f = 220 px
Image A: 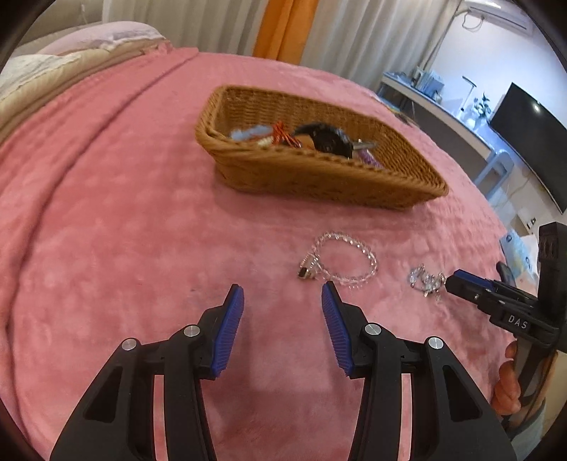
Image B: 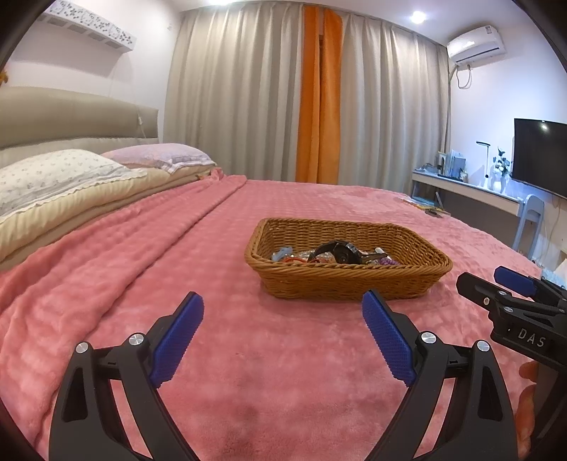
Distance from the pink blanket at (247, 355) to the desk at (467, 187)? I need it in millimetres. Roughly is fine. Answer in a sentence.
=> The vector from the desk at (467, 187) to the pink blanket at (247, 355) has a length of 1807 millimetres.
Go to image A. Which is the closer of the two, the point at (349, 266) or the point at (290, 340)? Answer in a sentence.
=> Of the point at (349, 266) and the point at (290, 340), the one in front from the camera's view is the point at (290, 340).
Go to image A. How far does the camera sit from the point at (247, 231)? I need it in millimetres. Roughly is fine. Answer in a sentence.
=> The camera is separated from the point at (247, 231) by 169 millimetres.
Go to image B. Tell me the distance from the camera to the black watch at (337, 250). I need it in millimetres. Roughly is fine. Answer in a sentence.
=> As far as I can tell, the black watch at (337, 250) is 298 millimetres from the camera.
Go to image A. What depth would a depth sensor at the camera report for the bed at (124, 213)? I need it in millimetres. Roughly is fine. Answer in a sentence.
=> The depth of the bed at (124, 213) is 145 millimetres.
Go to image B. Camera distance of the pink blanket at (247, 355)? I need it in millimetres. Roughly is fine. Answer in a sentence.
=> The depth of the pink blanket at (247, 355) is 180 millimetres.
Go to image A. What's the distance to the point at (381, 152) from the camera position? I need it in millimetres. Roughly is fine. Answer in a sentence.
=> As far as I can tell, the point at (381, 152) is 314 millimetres from the camera.
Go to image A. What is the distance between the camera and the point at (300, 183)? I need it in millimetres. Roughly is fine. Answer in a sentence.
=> The range from the camera to the point at (300, 183) is 188 millimetres.
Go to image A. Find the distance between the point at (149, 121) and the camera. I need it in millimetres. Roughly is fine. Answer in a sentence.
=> The point at (149, 121) is at a depth of 240 millimetres.
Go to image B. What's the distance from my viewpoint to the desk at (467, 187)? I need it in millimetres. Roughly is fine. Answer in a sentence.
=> The desk at (467, 187) appears at a camera distance of 1184 millimetres.
